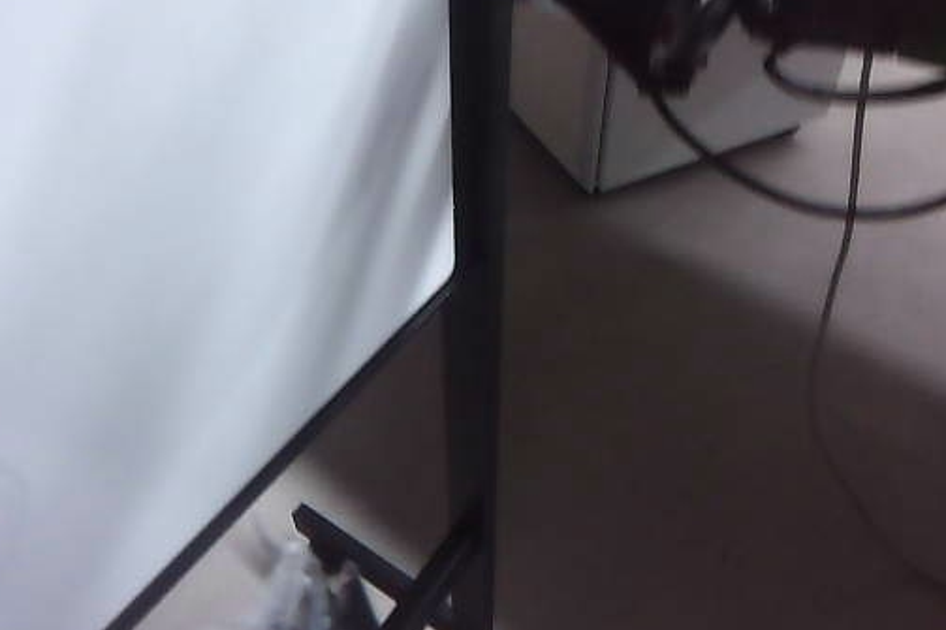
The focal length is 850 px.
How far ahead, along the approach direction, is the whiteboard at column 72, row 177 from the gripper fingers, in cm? 19.3
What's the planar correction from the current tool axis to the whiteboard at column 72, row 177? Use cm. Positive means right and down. [-10.3, 3.5]
